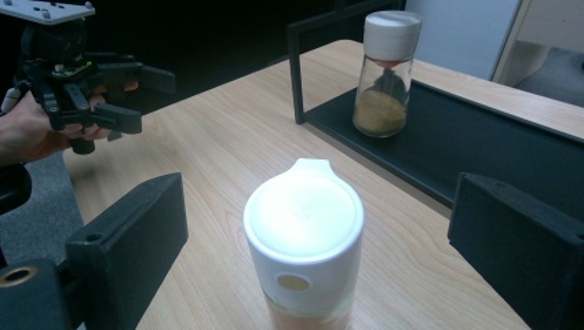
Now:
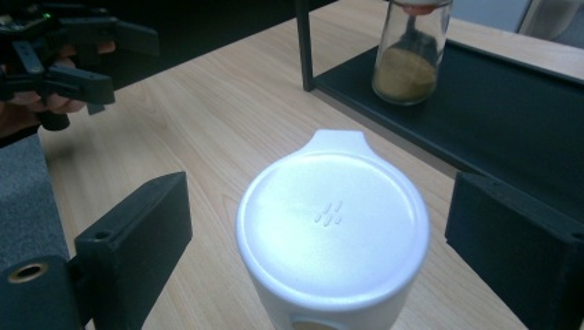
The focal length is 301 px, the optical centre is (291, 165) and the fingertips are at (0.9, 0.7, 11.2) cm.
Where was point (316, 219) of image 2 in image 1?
[294, 215]
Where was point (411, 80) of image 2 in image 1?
[383, 117]
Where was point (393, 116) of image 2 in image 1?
[369, 147]
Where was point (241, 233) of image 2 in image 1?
[246, 224]
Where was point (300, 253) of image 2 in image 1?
[284, 233]
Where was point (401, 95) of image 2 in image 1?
[376, 129]
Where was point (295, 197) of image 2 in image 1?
[281, 202]
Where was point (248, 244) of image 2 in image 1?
[251, 229]
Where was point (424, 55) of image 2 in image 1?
[396, 97]
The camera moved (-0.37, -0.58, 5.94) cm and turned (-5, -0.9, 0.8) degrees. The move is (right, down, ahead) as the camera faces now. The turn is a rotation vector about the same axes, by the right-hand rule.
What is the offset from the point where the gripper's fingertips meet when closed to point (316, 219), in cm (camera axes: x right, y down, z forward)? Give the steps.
In image 1: (294, 215)
Lens distortion: small
Without the rotation = (294, 215) rotated by (5, 0.9, -0.8) degrees = (299, 188)
Shift in y = 188 − 219 = -31 px
Pixels from centre = 188 − 165 = 23 px
Depth = (focal length × move down − pixels from centre × move ahead) / shift = (301 × (-0.58) − 23 × 5.94) / (-31) = (-174.58 − 136.62) / (-31) = -311.2 / (-31) = 10.0 cm
Right of the camera = (x − centre x) × depth / focal length = (316 − 291) × 10.0 / 301 = 0.8 cm
Down from the camera = (y − centre y) × depth / focal length = (219 − 165) × 10.0 / 301 = 1.8 cm
From the fingertips = (right, down, depth) − fingertips = (0.8, 1.8, 10.0) − (0.9, 0.7, 11.2) = (-0.1, 1.1, -1.2) cm
Would closing now pinch that exact spot? yes
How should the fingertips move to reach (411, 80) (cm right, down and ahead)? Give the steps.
In image 1: (383, 117)
Lens distortion: small
Without the rotation = (383, 117) rotated by (5, 0.9, -0.8) degrees = (389, 88)
Shift in x = 389 − 411 = -22 px
Pixels from centre = 389 − 291 = 98 px
Depth = (focal length × move right − pixels from centre × move ahead) / shift = (301 × (-0.37) − 98 × 5.94) / (-22) = (-111.37 − 582.12) / (-22) = -693.49 / (-22) = 31.5 cm
Right of the camera = (x − centre x) × depth / focal length = (411 − 291) × 31.5 / 301 = 12.6 cm
Down from the camera = (y − centre y) × depth / focal length = (80 − 165) × 31.5 / 301 = -8.9 cm
From the fingertips = (right, down, depth) − fingertips = (12.6, -8.9, 31.5) − (0.9, 0.7, 11.2) = (11.7, -9.6, 20.3) cm
Would closing now pinch that exact spot? no
